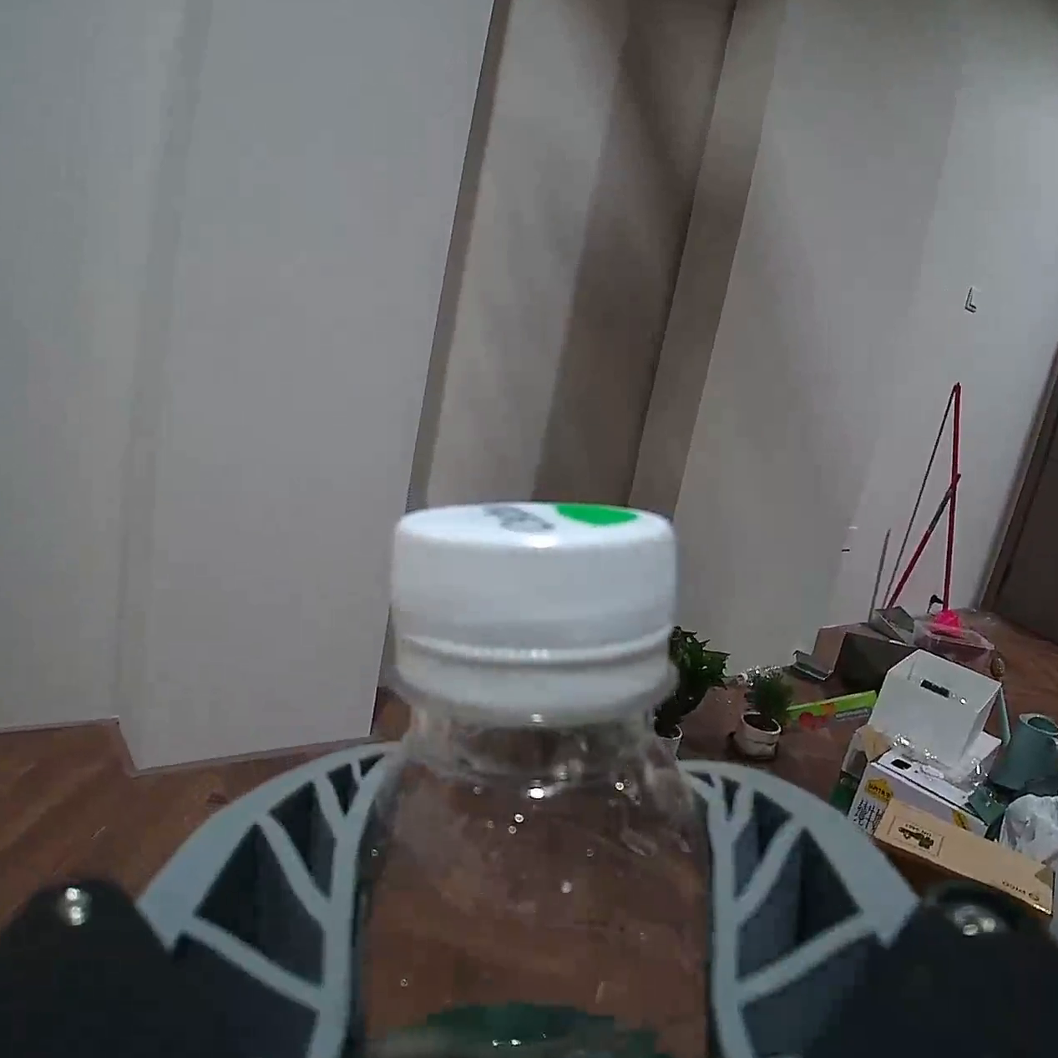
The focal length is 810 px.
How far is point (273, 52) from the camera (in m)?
1.24
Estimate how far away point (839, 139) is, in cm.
210.0
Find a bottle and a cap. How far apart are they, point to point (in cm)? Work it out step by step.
Bottle: pixel (534, 856), depth ~ 8.8 cm
Cap: pixel (527, 609), depth ~ 8.7 cm
Difference in the image plane ~ 2.8 cm
Depth difference = 8.8 - 8.7 = 0.1 cm
Straight-line distance = sqrt(difference in the image plane**2 + depth difference**2) = sqrt(2.8**2 + 0.1**2) = 2.8 cm
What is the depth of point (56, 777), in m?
1.41
